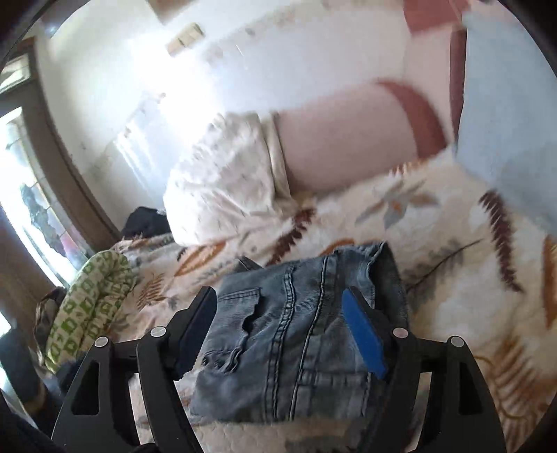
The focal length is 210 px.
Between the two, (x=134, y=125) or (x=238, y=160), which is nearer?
(x=238, y=160)

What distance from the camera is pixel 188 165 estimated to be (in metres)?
0.58

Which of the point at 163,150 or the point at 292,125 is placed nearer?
the point at 292,125

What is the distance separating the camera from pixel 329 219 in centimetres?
42.2

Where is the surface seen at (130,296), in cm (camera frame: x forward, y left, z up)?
(53.3, 45.8, -20.0)

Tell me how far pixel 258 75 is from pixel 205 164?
0.41 meters

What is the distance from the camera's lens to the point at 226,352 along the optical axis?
0.725 ft

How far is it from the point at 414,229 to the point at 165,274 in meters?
0.61

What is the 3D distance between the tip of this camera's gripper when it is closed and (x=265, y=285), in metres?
0.14

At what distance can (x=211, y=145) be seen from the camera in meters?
0.55

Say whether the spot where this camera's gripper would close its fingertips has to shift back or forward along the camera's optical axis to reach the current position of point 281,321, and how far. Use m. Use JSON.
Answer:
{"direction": "forward", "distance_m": 0.086}

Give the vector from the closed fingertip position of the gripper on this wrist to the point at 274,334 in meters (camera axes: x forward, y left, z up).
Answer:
(0.074, 0.003, -0.069)

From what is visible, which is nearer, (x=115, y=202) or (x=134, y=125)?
(x=134, y=125)

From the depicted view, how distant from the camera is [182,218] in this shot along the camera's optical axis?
1.845 ft

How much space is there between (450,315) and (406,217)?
0.634 ft

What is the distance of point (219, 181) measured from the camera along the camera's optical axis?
0.50 m

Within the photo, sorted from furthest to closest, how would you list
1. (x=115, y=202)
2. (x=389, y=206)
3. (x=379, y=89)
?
(x=115, y=202) → (x=379, y=89) → (x=389, y=206)

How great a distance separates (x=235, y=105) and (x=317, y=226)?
0.60 m

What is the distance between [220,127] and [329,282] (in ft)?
1.67

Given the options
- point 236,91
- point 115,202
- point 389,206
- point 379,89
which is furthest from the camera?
point 115,202

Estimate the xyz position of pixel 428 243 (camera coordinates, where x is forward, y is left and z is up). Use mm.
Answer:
(253, -219, -15)

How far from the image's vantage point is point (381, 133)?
0.43m

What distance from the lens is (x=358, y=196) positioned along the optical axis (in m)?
0.44

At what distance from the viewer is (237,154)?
515mm

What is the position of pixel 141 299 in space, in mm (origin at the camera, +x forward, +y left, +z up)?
(497, 383, -189)

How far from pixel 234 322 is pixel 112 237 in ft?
4.34

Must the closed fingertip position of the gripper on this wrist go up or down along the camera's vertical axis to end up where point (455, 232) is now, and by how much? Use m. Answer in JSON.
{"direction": "up", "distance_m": 0.036}
